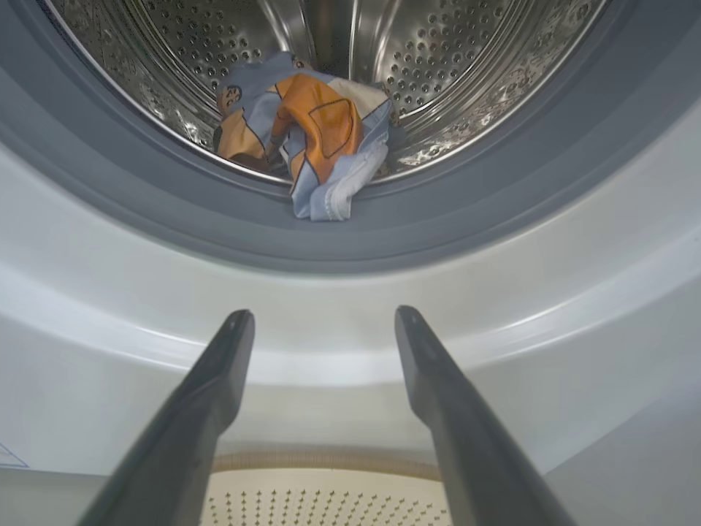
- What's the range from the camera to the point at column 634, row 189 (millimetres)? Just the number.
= 173
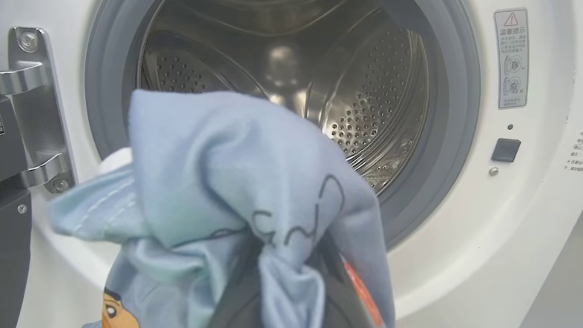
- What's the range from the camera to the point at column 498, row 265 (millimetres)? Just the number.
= 374
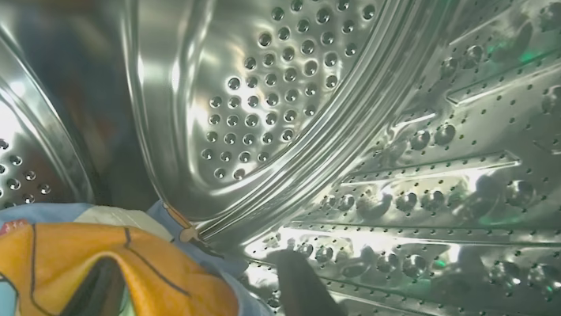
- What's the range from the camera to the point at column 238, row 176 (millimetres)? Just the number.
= 332
